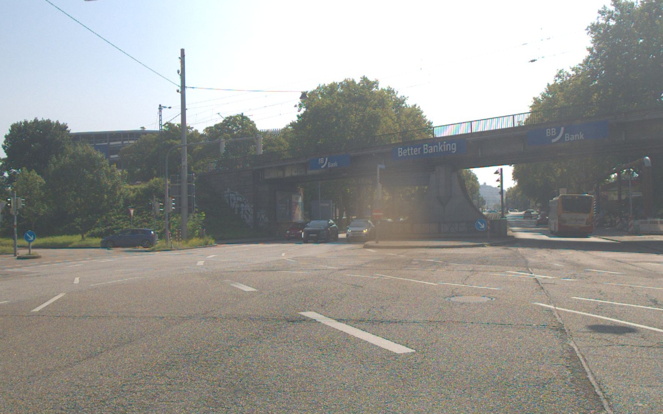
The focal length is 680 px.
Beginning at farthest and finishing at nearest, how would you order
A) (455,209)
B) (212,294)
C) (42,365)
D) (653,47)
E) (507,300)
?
(653,47) > (455,209) > (212,294) > (507,300) > (42,365)

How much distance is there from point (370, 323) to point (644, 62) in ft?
222

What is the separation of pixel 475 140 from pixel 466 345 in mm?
37807

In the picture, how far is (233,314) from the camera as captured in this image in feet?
31.3

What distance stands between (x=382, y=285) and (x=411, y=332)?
515cm

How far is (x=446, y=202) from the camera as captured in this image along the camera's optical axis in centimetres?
4689

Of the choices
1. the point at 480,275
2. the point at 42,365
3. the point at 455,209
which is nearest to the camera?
the point at 42,365

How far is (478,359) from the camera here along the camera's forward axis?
6519mm

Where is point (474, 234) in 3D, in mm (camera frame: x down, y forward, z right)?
(1638, 43025, 9049)

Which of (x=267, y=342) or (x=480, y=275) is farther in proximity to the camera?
(x=480, y=275)

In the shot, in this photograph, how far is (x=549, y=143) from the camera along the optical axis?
3977 centimetres

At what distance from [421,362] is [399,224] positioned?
38331 mm

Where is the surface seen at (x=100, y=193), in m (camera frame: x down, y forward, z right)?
(-1.14, 60.02, -20.69)

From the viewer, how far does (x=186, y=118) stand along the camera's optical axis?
46.4m

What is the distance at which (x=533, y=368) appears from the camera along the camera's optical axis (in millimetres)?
6254

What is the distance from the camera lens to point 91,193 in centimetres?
5954

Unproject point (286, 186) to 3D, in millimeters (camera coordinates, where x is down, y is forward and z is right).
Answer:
(-2072, 71519, -4785)

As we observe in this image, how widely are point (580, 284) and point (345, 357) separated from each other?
8.04 m

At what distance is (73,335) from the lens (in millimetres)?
8363

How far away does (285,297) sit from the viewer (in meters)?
11.5

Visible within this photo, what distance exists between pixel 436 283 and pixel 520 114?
3042cm

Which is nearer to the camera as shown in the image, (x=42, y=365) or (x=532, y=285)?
(x=42, y=365)

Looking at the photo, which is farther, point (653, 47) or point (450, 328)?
point (653, 47)
